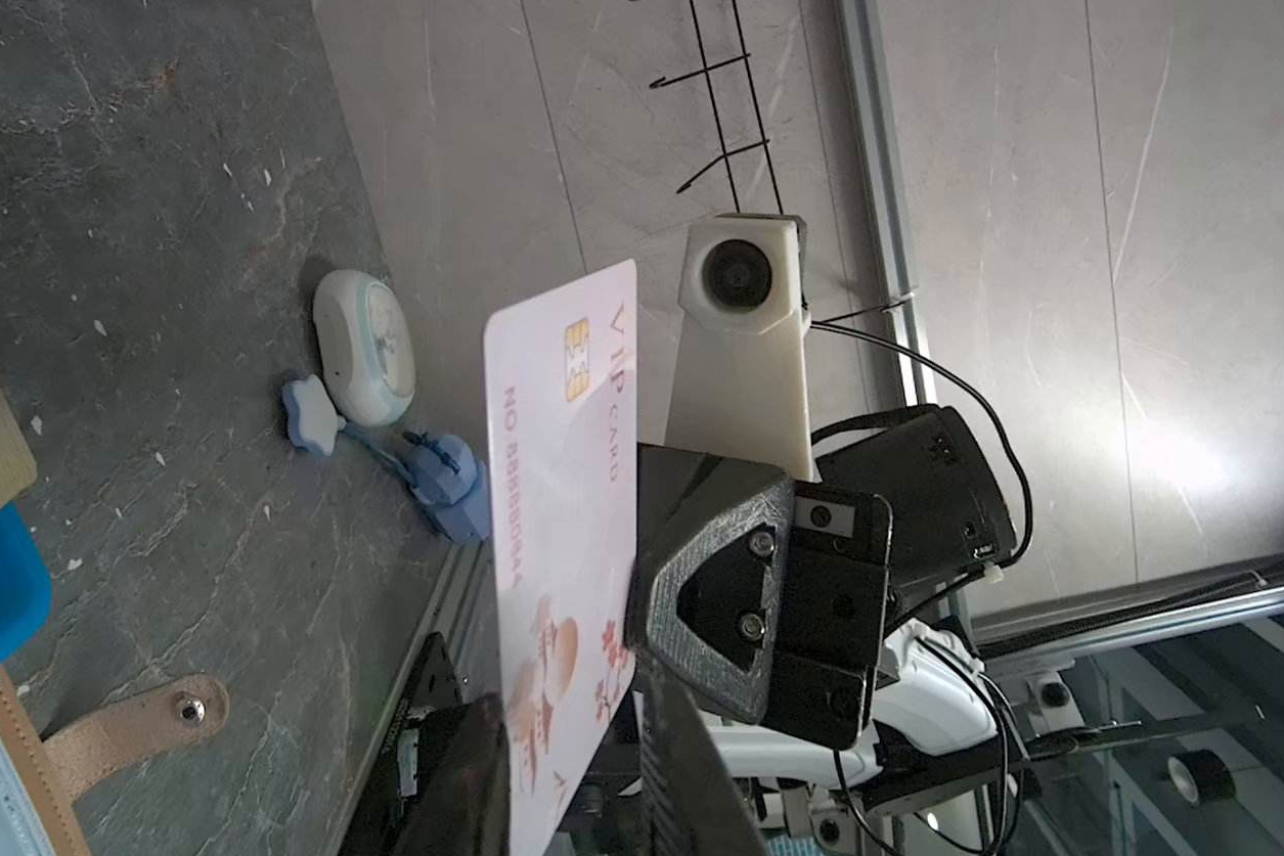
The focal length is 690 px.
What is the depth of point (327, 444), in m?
0.41
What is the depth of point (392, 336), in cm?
48.2
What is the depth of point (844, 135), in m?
0.65
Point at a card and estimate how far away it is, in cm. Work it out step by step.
Position in the image: (560, 345)
Edge pixels: (561, 287), (561, 817)
Size in the image = 817 - 287 = 530 px
Real size ≈ 8.0 cm
Depth = focal length × real size / size in the image = 690 × 8.0 / 530 = 10.4 cm
